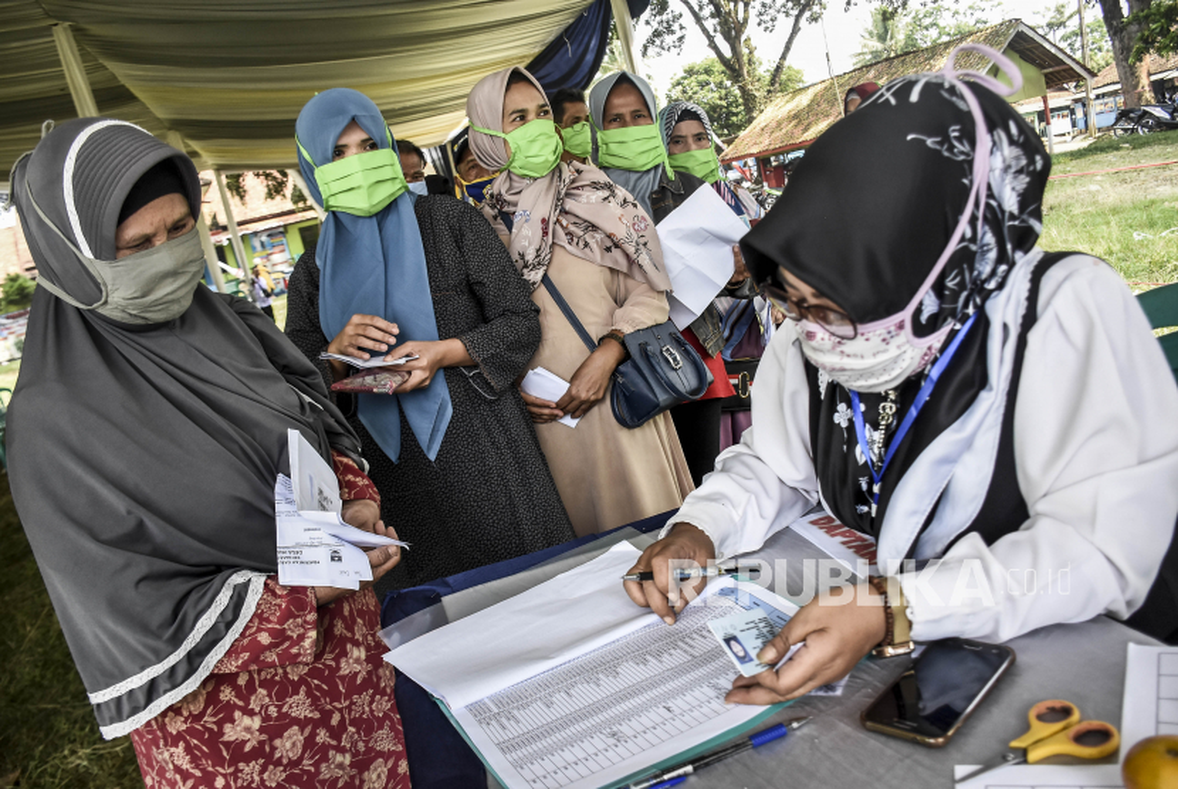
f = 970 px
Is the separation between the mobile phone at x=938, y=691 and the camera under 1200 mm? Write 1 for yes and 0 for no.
1

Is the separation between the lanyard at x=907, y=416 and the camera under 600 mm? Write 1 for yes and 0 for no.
0

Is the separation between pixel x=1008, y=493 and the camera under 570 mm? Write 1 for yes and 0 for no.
0

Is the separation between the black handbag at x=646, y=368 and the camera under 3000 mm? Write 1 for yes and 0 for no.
1

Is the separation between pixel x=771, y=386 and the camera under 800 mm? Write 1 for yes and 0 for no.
0

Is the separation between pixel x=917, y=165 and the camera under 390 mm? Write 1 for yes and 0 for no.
0

